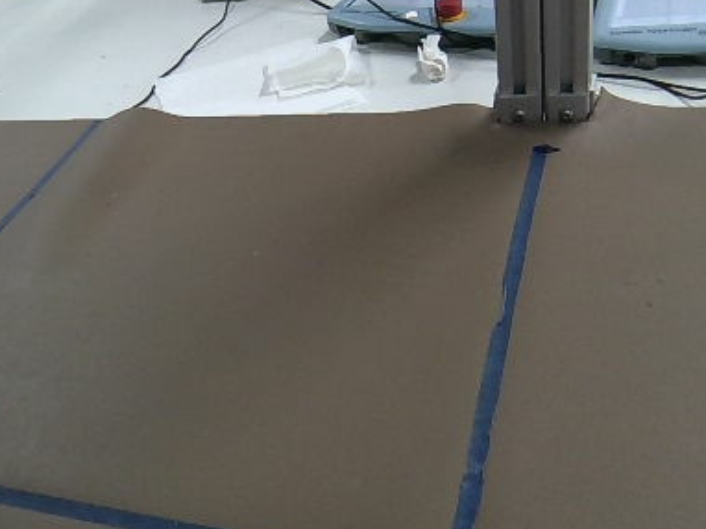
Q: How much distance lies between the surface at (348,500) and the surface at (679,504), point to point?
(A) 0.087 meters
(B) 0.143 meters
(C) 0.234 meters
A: (B)
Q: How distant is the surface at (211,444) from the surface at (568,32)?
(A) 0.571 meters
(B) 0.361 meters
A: (B)
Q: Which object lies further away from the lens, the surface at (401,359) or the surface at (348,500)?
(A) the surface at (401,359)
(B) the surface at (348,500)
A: (A)
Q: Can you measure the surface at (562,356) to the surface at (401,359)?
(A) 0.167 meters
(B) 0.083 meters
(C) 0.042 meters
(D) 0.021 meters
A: (B)
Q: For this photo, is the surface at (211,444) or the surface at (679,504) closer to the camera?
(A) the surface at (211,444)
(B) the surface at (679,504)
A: (B)
